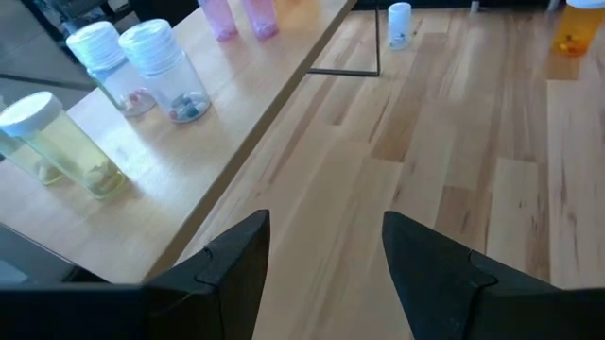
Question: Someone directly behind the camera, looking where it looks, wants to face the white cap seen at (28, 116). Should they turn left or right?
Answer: Left

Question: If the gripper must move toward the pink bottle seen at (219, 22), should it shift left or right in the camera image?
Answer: Left

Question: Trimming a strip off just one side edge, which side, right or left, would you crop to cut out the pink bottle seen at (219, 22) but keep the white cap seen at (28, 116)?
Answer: Right

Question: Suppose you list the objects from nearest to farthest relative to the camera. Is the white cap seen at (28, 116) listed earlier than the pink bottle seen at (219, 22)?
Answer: Yes

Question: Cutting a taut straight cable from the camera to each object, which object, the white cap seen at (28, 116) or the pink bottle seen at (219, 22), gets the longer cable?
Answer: The pink bottle

